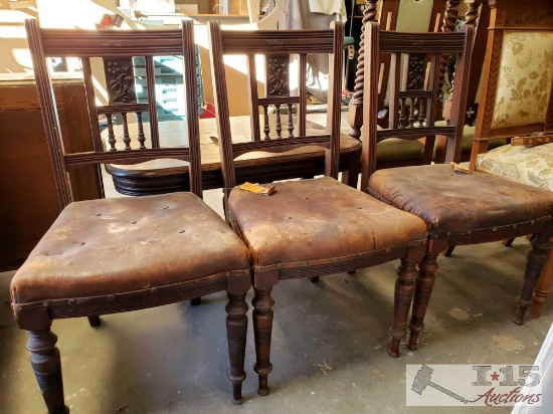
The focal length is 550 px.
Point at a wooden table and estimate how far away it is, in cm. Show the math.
Location: (211, 159)
Edges: (107, 165), (360, 155)
Size in the image = √((360 - 107)² + (165 - 155)²) = 253 px
Physical size ≈ 72.5 cm
Distance = focal length · physical size / size in the image = 550 · 72.5 / 253 = 157.6 cm
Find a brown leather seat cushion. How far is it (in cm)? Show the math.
Location: (128, 247)
Edges: (17, 271), (232, 231)
Size in the image = √((232 - 17)² + (271 - 231)²) = 219 px
Physical size ≈ 46.0 cm
Distance = focal length · physical size / size in the image = 550 · 46.0 / 219 = 115.5 cm
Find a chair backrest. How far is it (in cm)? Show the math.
Location: (118, 95)
Edges: (25, 25), (200, 162)
Size in the image = √((200 - 25)² + (162 - 25)²) = 222 px
Physical size ≈ 56.2 cm
Distance = focal length · physical size / size in the image = 550 · 56.2 / 222 = 139.2 cm
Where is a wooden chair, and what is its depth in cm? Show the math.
Location: (315, 203)
Edges: (257, 34), (393, 354)
Size in the image = √((393 - 257)² + (354 - 34)²) = 348 px
Physical size ≈ 82.1 cm
Distance = focal length · physical size / size in the image = 550 · 82.1 / 348 = 129.8 cm
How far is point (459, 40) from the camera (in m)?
1.632
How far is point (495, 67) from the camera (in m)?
1.653
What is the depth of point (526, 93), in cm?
173.9
